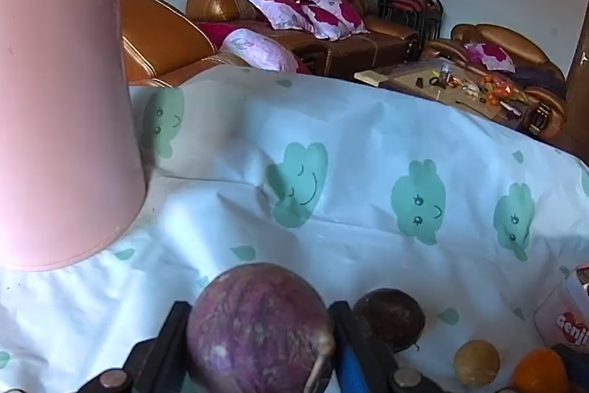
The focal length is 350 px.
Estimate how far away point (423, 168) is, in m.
0.25
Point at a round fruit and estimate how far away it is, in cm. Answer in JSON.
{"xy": [258, 330], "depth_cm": 8.8}
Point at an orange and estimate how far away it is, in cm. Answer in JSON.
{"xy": [541, 380], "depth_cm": 12.5}
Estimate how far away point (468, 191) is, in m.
0.24
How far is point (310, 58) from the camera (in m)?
1.97
